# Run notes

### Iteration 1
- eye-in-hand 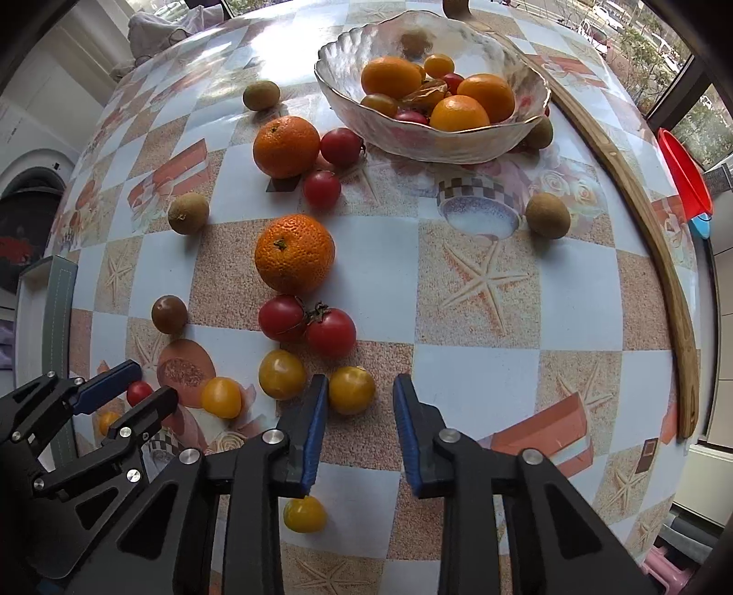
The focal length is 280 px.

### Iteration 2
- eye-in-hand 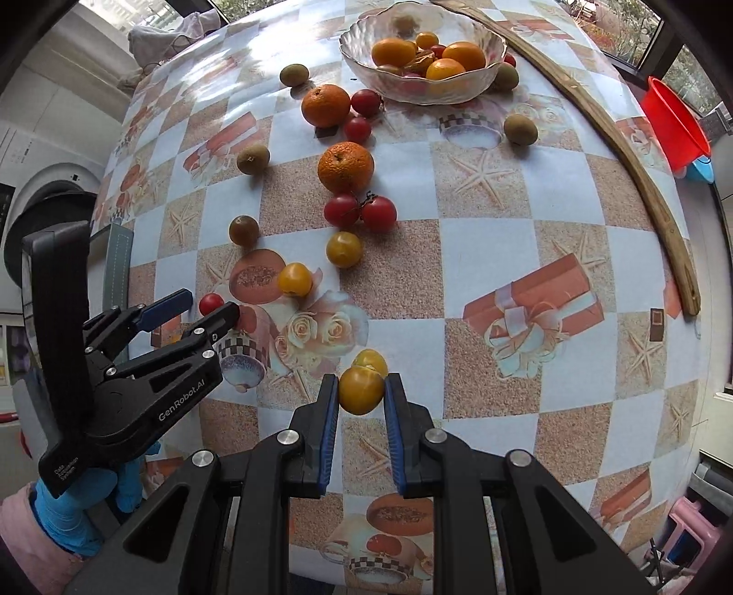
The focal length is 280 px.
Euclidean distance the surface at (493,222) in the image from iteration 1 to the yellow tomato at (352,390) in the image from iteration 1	11.0 centimeters.

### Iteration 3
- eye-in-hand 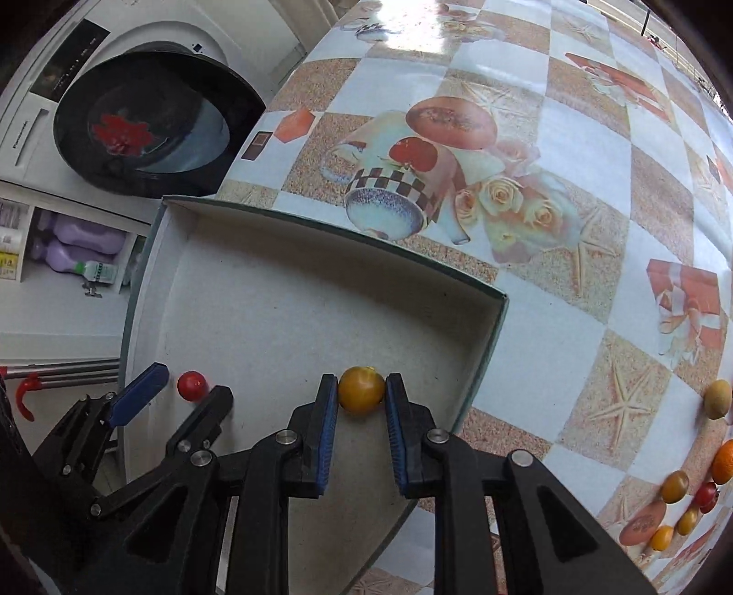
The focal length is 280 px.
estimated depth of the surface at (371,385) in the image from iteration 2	11.1 centimeters.

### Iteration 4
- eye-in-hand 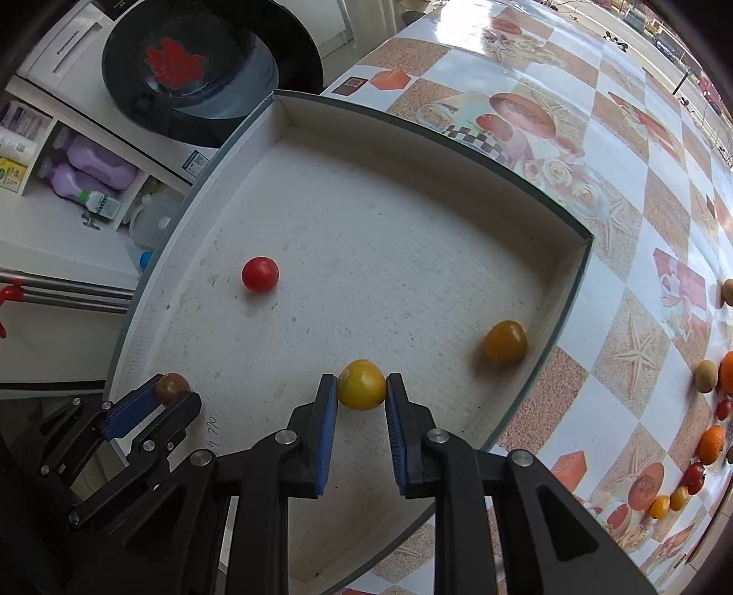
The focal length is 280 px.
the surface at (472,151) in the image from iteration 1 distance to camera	10.7 centimeters.
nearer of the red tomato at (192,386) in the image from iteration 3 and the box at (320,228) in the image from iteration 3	The box.

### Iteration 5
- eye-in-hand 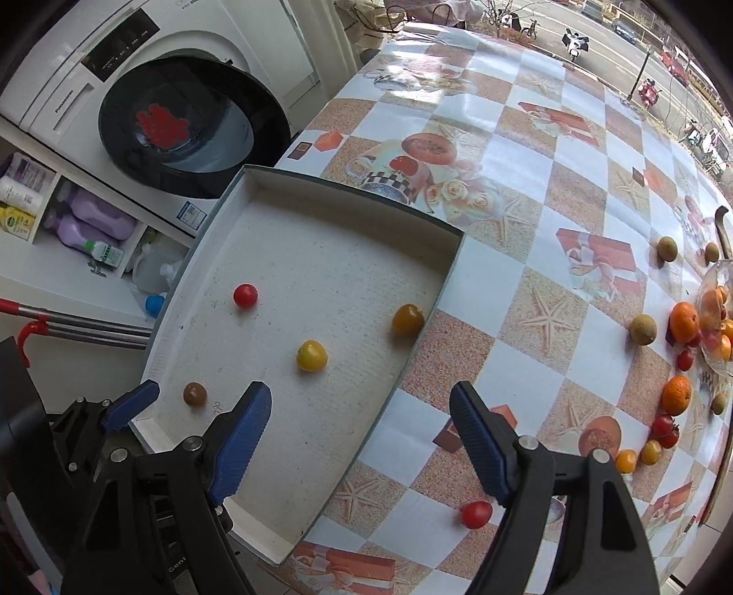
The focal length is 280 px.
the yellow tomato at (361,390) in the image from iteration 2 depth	11.0 centimeters.
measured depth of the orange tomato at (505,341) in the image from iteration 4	11.5 centimeters.

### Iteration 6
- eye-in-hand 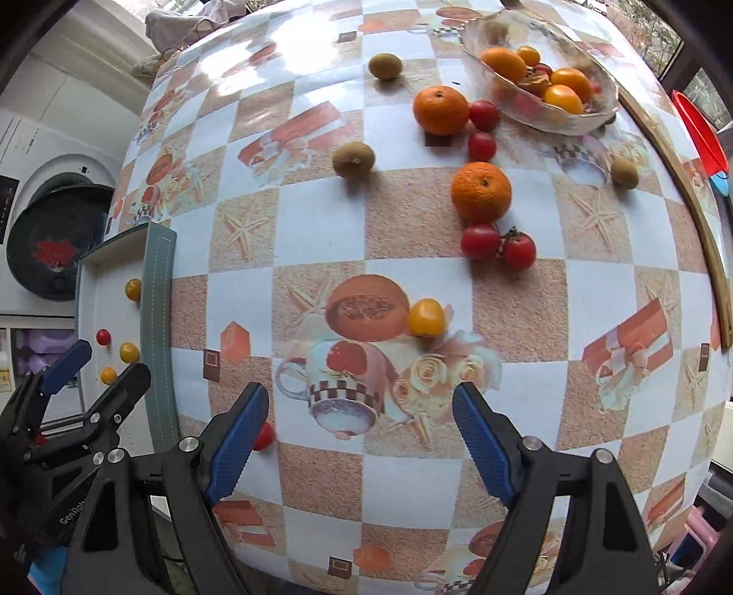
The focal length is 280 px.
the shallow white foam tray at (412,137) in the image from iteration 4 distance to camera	12.5 centimeters.
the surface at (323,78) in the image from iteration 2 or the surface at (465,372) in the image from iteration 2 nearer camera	The surface at (465,372) in the image from iteration 2.
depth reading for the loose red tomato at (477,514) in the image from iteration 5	14.7 centimeters.
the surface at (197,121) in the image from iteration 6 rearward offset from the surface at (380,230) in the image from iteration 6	5.5 centimeters.
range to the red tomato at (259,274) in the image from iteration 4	13.9 centimeters.
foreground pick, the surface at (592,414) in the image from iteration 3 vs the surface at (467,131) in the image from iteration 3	The surface at (592,414) in the image from iteration 3.
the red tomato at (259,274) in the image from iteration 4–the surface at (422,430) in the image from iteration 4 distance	10.8 centimeters.
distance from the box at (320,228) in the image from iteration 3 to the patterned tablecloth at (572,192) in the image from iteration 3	12.9 centimeters.
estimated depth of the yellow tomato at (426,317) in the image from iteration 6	14.8 centimeters.
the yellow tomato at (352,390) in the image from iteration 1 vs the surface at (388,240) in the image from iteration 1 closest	The yellow tomato at (352,390) in the image from iteration 1.
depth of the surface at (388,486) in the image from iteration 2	16.6 centimeters.
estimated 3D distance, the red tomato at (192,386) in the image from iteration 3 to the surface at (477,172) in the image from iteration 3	19.8 centimeters.
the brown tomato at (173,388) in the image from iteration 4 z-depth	13.6 centimeters.
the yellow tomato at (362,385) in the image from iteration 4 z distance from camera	11.4 centimeters.
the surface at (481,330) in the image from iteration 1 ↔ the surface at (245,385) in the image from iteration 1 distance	12.3 centimeters.
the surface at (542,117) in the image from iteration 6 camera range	11.7 centimeters.
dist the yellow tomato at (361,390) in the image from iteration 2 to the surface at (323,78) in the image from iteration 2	26.9 centimeters.
